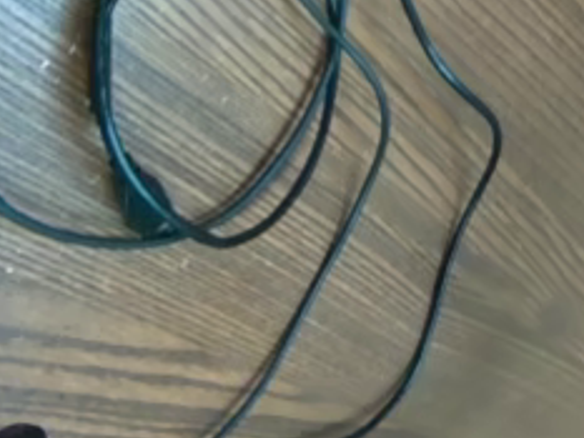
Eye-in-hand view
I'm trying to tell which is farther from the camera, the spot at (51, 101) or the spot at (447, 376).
My answer is the spot at (447, 376).
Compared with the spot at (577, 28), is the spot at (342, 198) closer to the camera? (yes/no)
yes
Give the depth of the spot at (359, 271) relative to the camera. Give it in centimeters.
Close to 41.7 centimeters.
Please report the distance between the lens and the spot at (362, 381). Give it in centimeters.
Its depth is about 43.9 centimeters.
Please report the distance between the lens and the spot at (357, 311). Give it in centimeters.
Maybe 42.3 centimeters.
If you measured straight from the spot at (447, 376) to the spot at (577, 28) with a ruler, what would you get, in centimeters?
It comes to 22.9 centimeters.
